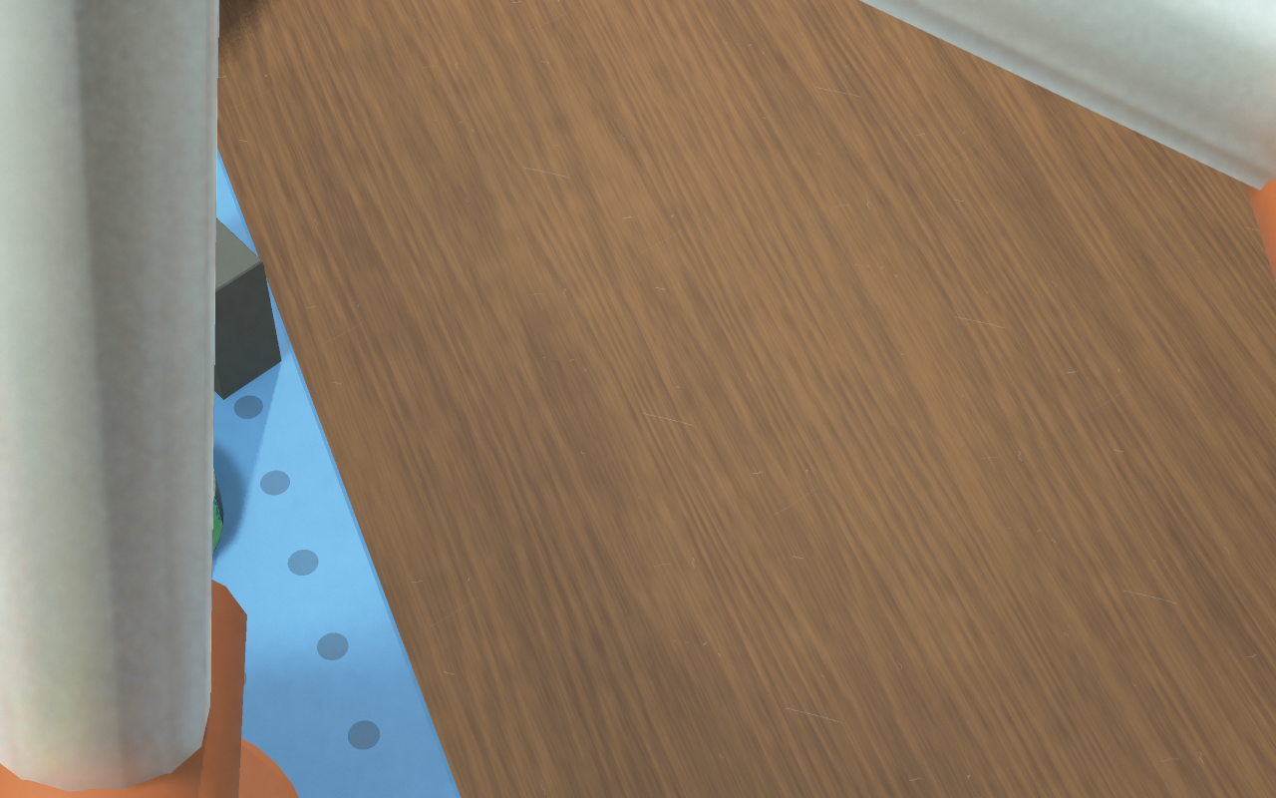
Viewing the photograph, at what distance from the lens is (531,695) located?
1581 mm

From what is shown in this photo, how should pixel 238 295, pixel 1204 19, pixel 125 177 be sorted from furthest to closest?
pixel 238 295 > pixel 125 177 > pixel 1204 19

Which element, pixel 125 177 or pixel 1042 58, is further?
pixel 125 177

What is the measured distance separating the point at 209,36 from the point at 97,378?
9.6cm

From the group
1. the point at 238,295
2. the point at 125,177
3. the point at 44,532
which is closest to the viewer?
the point at 125,177

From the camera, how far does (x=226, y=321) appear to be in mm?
953

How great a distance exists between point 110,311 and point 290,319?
131.2 centimetres

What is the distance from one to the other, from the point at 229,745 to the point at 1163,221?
4.369 ft

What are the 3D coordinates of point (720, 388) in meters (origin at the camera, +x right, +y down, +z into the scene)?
(0.069, -0.009, 1.754)

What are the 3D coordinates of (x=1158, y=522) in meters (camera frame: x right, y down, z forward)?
(0.422, 0.100, 1.688)

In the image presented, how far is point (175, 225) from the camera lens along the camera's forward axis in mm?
480

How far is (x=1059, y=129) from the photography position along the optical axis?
1.940 meters

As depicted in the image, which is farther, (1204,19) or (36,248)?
(36,248)

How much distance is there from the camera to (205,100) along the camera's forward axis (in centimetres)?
46.3

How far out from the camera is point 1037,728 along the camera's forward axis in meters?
1.576

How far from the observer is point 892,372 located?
1.769 meters

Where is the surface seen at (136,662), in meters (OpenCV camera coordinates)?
(-0.150, 0.079, 0.622)

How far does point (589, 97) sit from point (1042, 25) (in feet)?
5.154

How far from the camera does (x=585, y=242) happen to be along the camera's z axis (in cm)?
184.3

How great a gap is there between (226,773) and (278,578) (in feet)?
0.719

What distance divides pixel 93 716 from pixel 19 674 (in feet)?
0.095

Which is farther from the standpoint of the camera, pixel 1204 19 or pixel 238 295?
pixel 238 295

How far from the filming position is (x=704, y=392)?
1.751m
